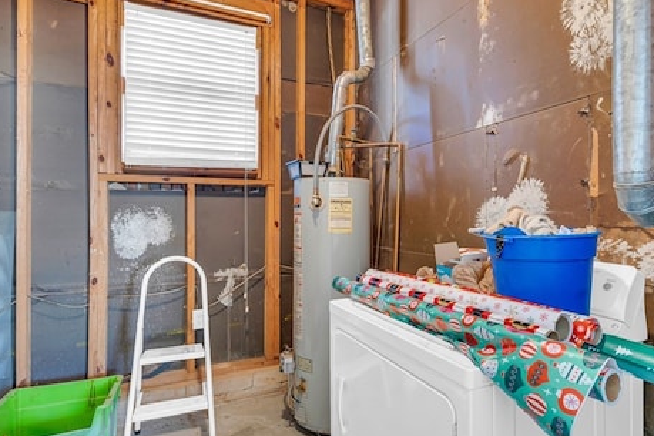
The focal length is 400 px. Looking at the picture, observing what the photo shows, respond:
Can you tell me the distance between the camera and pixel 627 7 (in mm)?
872

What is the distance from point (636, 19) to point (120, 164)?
7.55ft

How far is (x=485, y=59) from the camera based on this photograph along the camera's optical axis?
158cm

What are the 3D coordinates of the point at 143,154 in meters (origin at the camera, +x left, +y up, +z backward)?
(1.02, 0.36, -2.26)

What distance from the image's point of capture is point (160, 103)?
7.55 feet

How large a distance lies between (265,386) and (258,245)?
0.86m

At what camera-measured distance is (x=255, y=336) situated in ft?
8.48

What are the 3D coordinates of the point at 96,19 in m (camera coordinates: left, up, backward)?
(1.24, 1.07, -2.17)

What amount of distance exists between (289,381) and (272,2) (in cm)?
231

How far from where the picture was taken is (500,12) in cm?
149

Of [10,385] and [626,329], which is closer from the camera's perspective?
[626,329]

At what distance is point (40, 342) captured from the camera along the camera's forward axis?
2168 mm

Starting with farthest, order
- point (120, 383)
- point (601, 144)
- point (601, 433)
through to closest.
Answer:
point (120, 383), point (601, 144), point (601, 433)

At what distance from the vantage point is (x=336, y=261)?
1988mm

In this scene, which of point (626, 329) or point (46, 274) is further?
point (46, 274)

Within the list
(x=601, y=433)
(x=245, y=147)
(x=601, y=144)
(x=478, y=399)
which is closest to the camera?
(x=478, y=399)

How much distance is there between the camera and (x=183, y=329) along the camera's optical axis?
2423 mm

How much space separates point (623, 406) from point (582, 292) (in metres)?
0.29

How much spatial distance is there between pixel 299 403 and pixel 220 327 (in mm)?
748

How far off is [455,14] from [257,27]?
1.29 metres

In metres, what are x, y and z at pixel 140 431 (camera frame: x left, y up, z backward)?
(0.94, -1.07, -2.07)

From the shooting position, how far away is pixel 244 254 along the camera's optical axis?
255cm

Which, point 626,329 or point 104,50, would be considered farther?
point 104,50
